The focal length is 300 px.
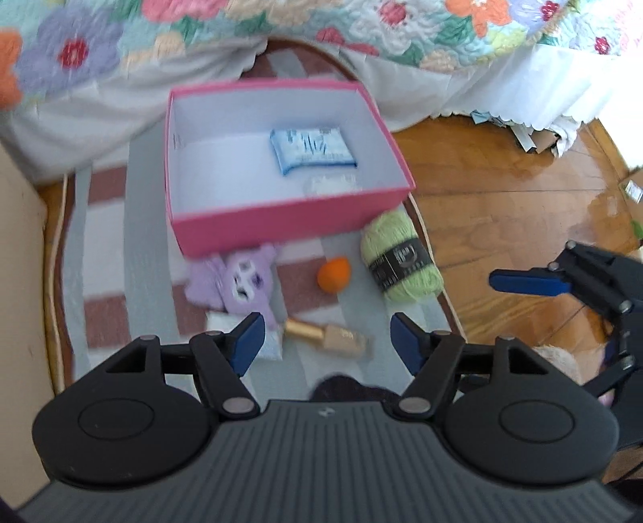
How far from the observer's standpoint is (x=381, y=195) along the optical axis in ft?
1.143

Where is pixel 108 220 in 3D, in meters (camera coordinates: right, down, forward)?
(-0.303, -0.041, 0.339)

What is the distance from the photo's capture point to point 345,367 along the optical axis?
35.6 cm

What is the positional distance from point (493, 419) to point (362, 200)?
30.8 cm

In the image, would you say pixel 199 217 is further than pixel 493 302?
No

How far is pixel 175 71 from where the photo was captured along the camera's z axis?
37.2 centimetres

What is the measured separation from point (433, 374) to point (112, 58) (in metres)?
0.498

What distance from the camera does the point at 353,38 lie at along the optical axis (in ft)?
1.232

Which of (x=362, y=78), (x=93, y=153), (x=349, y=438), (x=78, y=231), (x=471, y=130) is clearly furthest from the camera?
(x=471, y=130)

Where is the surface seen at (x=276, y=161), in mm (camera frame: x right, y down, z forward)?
(-75, -137, 448)

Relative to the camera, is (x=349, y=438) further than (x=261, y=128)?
No

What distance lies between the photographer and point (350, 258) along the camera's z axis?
41.9 centimetres

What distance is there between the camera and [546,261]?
1.875ft

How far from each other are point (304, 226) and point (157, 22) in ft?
1.243

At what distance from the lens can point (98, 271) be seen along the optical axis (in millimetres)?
310

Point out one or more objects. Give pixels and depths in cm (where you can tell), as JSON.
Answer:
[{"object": "pink box", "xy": [289, 223], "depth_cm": 34.4}, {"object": "clear packet", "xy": [332, 185]}]

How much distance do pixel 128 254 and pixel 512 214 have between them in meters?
0.734

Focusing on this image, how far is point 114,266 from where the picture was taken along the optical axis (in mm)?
320
